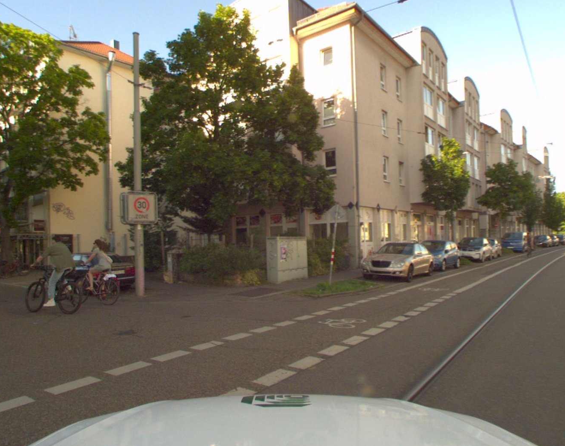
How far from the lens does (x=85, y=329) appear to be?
752 cm

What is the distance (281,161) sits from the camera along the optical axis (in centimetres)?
1674

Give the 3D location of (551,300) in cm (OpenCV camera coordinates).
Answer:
(601, 173, 946)

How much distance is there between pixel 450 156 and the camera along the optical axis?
2583cm

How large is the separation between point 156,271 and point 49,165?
980 centimetres

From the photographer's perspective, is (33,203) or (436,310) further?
(33,203)

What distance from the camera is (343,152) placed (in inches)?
854

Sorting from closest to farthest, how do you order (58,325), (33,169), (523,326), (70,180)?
(523,326) → (58,325) → (33,169) → (70,180)

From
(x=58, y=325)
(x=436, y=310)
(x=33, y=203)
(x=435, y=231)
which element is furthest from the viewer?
(x=435, y=231)

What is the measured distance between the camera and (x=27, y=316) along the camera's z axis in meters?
9.21

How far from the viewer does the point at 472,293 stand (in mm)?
11073

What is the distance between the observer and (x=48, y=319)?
868 centimetres

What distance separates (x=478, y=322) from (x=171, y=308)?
6779 millimetres

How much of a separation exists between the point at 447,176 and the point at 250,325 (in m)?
22.3

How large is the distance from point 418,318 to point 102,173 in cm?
2590

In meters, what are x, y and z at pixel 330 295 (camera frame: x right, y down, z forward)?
(1.36, 2.05, 11.83)

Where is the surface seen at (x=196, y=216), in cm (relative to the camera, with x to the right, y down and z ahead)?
(-600, -44, 2850)

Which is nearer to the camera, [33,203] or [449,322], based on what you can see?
[449,322]

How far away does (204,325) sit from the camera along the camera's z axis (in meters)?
7.57

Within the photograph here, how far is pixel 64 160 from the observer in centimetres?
2649

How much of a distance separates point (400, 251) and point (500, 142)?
34848 mm

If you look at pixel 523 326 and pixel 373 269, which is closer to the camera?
pixel 523 326

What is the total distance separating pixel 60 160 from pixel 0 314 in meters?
16.2
